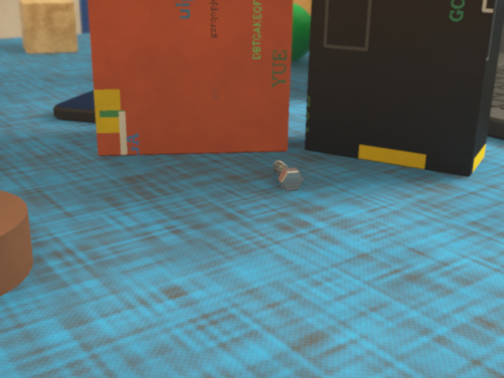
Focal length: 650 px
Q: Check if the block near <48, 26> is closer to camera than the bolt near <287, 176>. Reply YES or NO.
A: NO
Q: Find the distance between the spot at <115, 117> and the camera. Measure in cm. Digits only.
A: 32.9
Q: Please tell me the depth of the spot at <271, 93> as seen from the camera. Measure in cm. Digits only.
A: 33.6
